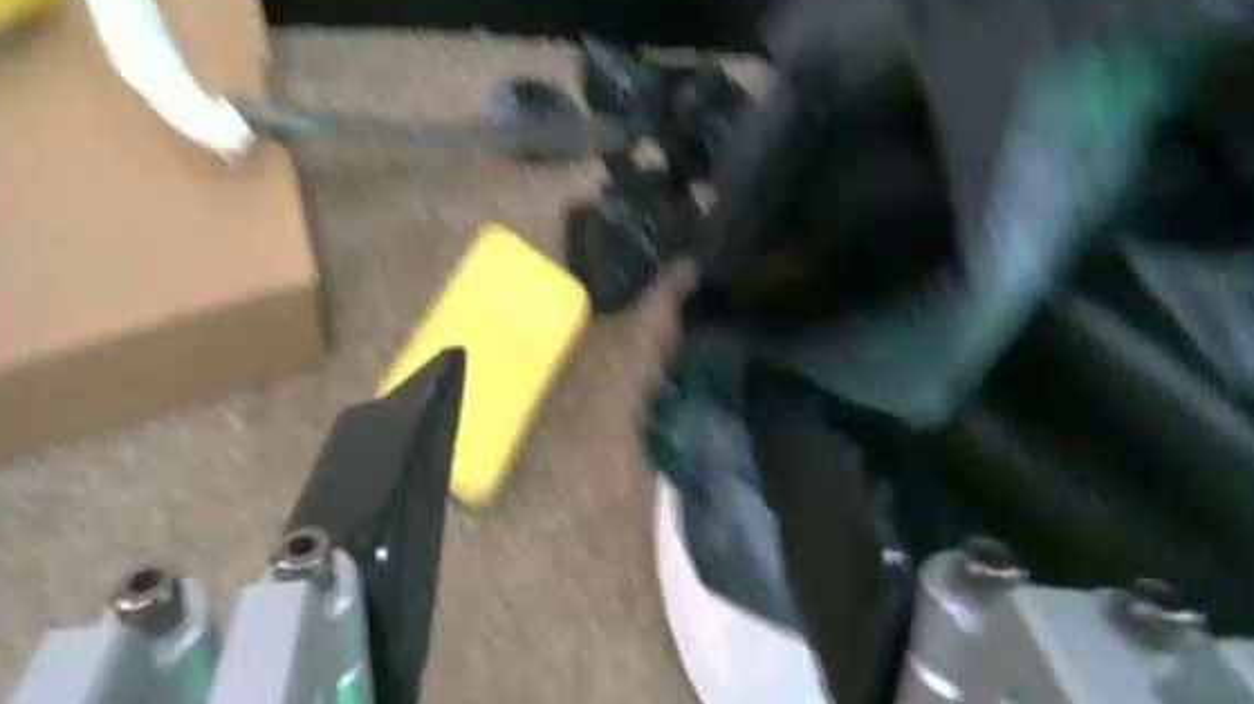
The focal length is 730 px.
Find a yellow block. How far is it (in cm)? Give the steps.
Location: (492, 357)
Edges: (419, 323), (541, 402)
Span in the image = √((541 - 419)² + (402 - 323)²) = 145 px
Physical span ≈ 7.0 cm
Depth = focal length × physical span / span in the image = 730 × 7.0 / 145 = 35.2 cm
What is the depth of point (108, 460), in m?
0.348
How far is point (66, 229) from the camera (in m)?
0.325
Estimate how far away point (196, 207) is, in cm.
34.1
